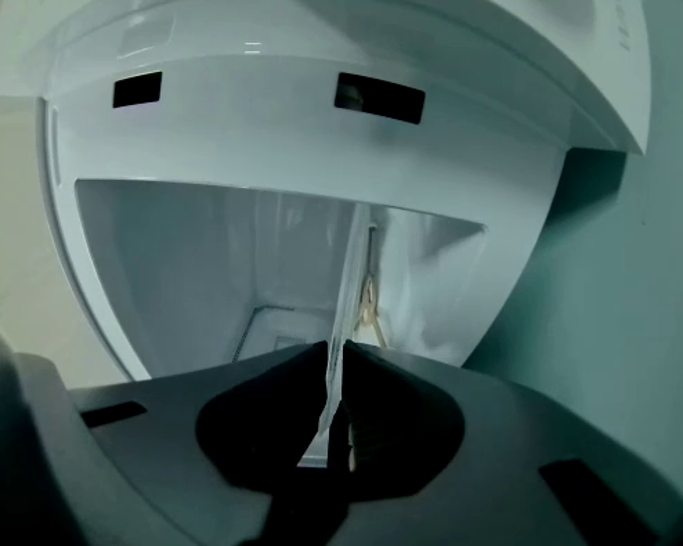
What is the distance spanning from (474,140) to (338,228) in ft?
0.956

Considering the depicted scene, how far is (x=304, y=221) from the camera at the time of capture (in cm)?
32.3

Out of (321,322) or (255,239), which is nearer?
(255,239)

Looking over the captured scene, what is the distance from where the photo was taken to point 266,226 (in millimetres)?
321

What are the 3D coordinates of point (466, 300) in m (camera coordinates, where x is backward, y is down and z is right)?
(-0.081, 0.013, 0.052)

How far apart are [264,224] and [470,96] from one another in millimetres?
324

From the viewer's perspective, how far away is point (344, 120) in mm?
44

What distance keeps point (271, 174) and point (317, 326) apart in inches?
14.76

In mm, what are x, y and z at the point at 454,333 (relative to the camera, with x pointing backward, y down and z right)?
(-94, 30, 54)

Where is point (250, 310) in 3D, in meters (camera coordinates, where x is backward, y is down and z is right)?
(-0.374, 0.072, -0.168)

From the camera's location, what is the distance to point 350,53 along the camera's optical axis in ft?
0.112

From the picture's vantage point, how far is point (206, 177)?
0.164 feet

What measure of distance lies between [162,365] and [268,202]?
0.832 ft

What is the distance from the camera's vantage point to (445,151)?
1.91 inches

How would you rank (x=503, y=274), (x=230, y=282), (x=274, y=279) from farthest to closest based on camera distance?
(x=274, y=279) > (x=230, y=282) > (x=503, y=274)

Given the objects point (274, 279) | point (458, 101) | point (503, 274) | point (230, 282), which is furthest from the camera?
point (274, 279)

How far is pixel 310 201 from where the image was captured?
305 millimetres

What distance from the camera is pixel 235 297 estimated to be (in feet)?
1.049

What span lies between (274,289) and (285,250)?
8.9 cm

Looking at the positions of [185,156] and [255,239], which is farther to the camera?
[255,239]

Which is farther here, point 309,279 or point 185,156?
point 309,279

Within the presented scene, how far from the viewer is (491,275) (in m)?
0.074

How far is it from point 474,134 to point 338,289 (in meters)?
0.366
